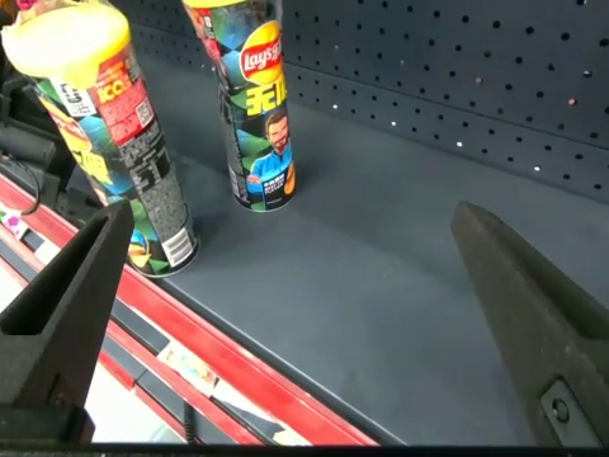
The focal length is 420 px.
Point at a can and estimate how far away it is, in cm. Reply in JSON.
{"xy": [98, 107], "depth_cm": 22.8}
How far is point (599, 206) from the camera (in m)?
0.373
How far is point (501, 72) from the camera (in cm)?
35.9
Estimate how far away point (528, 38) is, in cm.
33.1
